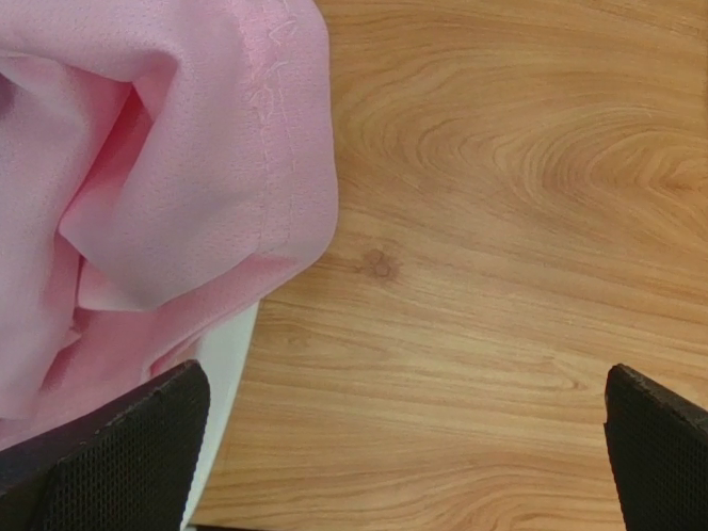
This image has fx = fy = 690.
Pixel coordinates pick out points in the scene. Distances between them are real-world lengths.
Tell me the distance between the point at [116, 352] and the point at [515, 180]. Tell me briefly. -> Roughly 0.158 m.
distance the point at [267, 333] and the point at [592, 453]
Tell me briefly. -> Roughly 0.152 m in a straight line.
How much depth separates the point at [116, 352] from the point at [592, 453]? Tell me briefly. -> Estimated 0.071 m.
